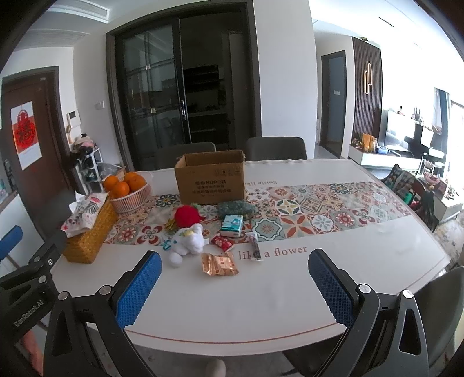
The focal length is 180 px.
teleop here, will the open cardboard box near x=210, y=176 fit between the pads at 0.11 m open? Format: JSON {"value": false}
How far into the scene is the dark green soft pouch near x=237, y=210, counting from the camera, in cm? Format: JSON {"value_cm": 56}
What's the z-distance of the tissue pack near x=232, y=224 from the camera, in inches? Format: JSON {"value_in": 20}
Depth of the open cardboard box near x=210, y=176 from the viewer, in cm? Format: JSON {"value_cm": 58}
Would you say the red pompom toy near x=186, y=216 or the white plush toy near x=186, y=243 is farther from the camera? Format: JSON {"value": "red pompom toy"}
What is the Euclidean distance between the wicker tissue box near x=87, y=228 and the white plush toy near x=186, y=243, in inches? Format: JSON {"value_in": 12}
